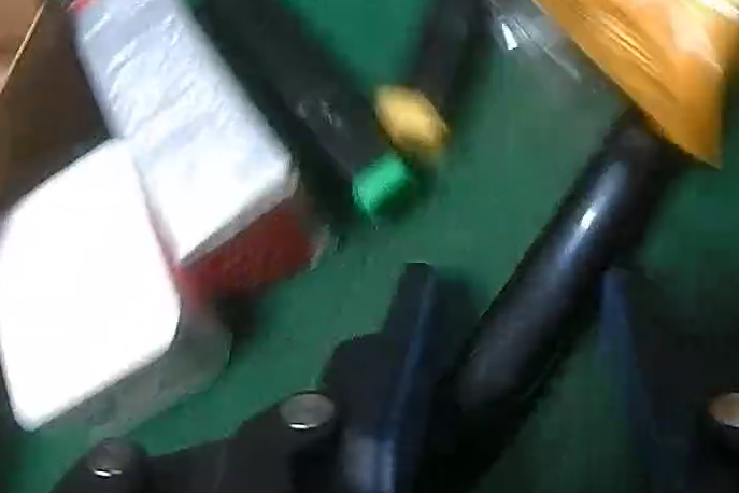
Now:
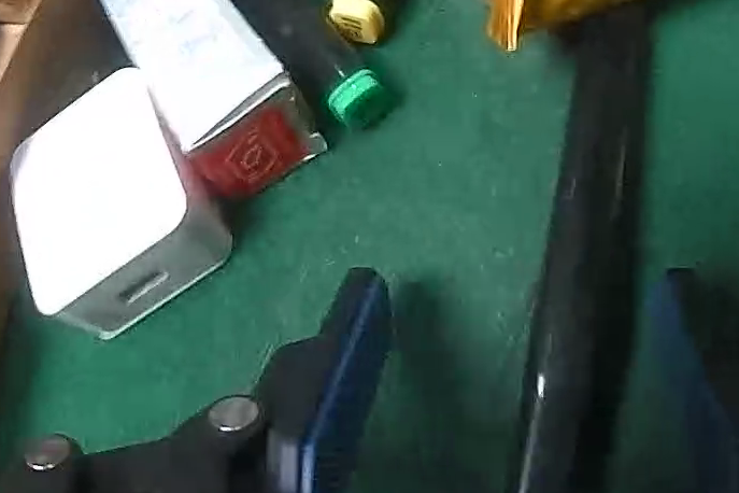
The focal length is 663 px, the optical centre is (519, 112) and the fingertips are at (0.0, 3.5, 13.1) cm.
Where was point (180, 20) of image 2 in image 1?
[174, 98]
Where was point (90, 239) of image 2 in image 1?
[75, 350]
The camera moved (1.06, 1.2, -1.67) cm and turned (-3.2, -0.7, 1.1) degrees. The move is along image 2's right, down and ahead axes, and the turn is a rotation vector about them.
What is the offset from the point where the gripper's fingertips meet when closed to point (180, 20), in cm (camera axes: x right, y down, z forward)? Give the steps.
Match in image 1: (174, 98)
Lens distortion: too large to triangulate
Estimated depth ~ 14.2 cm
Right of the camera ~ -8.1 cm
Down from the camera ~ -2.2 cm
Offset = (right, down, depth) - fingertips = (-8.1, -2.2, 14.2) - (0.0, 3.5, 13.1) = (-8.1, -5.7, 1.1) cm
Between the fingers? no
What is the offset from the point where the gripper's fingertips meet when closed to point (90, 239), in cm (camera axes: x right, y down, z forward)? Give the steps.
Match in image 1: (75, 350)
Lens distortion: too large to triangulate
Estimated depth ~ 11.9 cm
Right of the camera ~ -9.2 cm
Down from the camera ~ 2.7 cm
Offset = (right, down, depth) - fingertips = (-9.2, 2.7, 11.9) - (0.0, 3.5, 13.1) = (-9.2, -0.8, -1.2) cm
Between the fingers? no
